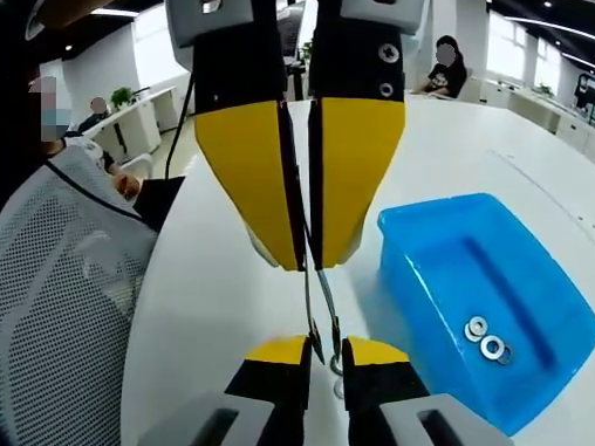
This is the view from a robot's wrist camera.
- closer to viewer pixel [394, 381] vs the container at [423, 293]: pixel [394, 381]
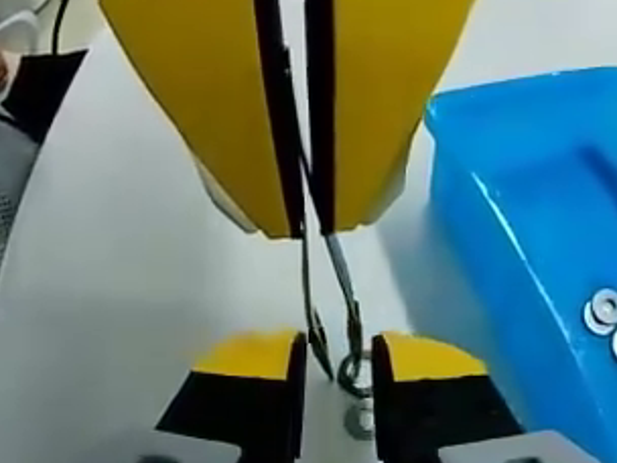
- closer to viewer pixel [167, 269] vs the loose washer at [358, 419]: loose washer at [358, 419]
